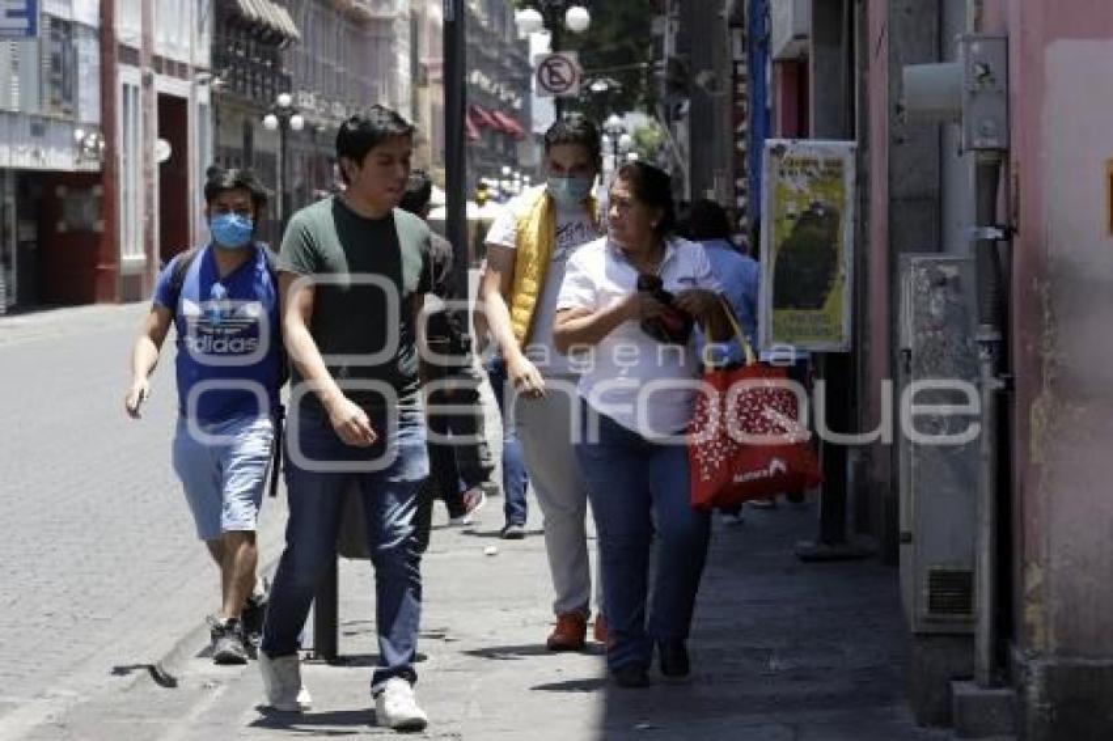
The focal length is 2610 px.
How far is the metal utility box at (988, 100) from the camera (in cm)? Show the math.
Endpoints: (984, 34), (984, 151)
Actual span ≈ 32.0 cm
Span in the image = 151 - 34 = 117 px
Depth = focal length × actual span / span in the image = 2610 × 32.0 / 117 = 713.8 cm
